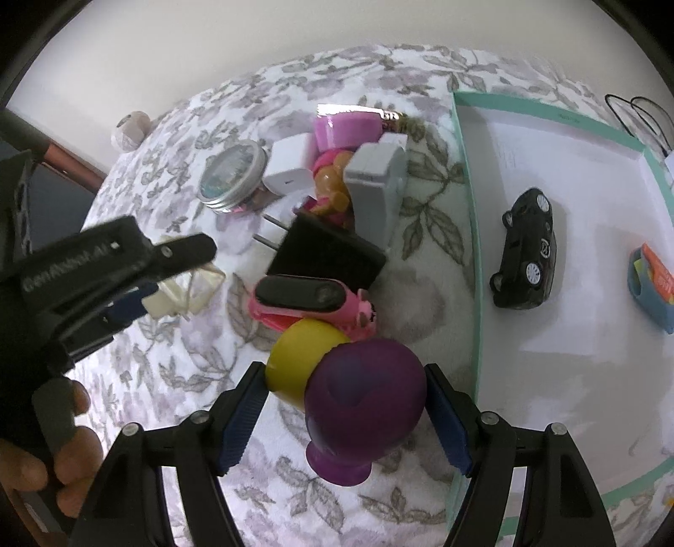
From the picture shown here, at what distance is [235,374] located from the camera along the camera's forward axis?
0.565 ft

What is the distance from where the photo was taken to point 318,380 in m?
0.089

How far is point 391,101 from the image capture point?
19.0 cm

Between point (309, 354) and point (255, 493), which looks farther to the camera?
point (255, 493)

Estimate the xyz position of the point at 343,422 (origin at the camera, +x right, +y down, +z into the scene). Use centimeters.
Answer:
(0.1, 4.2, 8.0)

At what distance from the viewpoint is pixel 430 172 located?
0.163 m

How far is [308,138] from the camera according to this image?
173 mm

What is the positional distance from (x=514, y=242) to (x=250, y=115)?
0.318 m

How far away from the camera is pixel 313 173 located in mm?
157

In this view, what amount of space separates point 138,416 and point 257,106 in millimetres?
401

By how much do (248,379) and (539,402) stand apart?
6.11 inches

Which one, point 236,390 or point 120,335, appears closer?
point 236,390

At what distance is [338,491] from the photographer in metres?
0.132

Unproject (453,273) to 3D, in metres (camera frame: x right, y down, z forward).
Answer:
(0.067, -0.014, 0.144)

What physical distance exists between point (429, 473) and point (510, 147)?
23.5cm

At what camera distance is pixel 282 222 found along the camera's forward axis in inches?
7.48

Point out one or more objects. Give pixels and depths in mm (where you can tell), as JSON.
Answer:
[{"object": "yellow ball", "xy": [303, 358], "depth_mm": 98}, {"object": "teal-rimmed white tray", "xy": [583, 378]}, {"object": "purple bulb-shaped toy", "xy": [362, 404], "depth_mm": 80}, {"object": "black toy car", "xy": [527, 248], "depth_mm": 105}]

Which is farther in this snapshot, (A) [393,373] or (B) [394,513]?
(B) [394,513]
